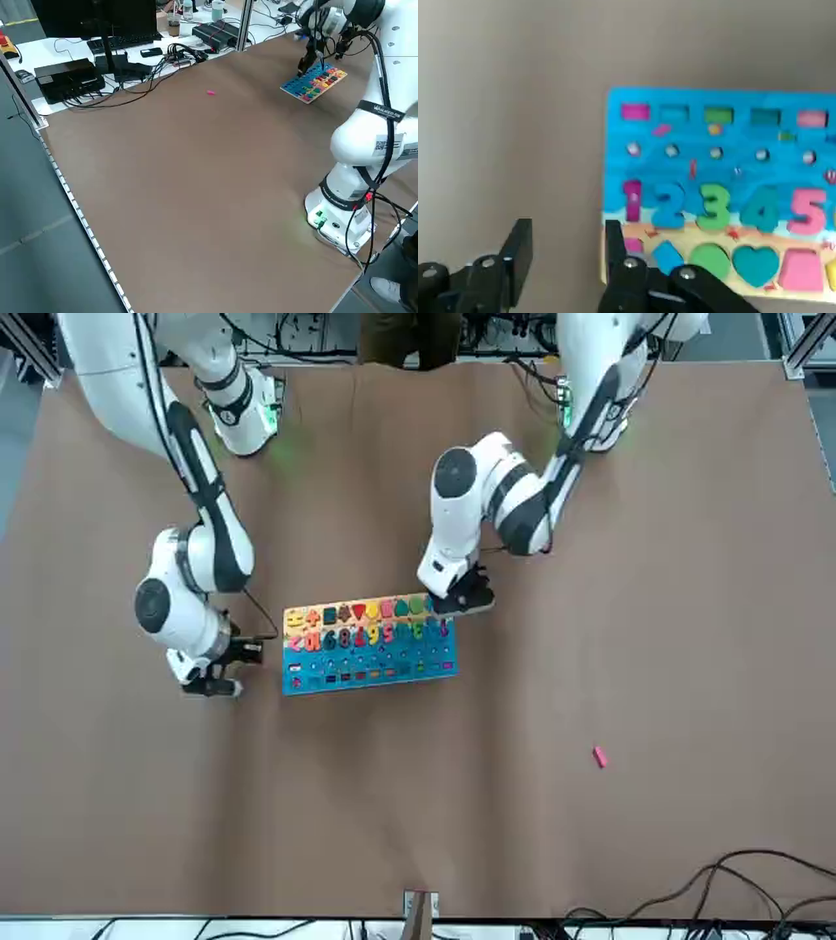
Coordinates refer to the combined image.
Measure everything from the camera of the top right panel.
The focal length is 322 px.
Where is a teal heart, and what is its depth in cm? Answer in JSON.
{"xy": [756, 266], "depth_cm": 27.5}
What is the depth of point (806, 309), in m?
0.28
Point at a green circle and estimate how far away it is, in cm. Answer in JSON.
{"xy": [710, 261], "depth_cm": 27.9}
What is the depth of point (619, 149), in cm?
28.3
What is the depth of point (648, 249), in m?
0.29
